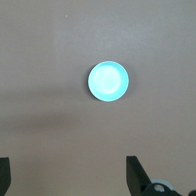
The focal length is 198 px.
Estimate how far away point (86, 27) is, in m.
0.61
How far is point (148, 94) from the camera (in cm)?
64.3
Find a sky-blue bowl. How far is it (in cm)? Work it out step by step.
Pixel: (108, 80)
Edge pixels: (88, 81), (128, 81)
Size in the image = 128 - 88 = 40 px
Physical size ≈ 12.6 cm
Depth = focal length × physical size / size in the image = 198 × 12.6 / 40 = 62.4 cm
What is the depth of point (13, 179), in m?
0.68
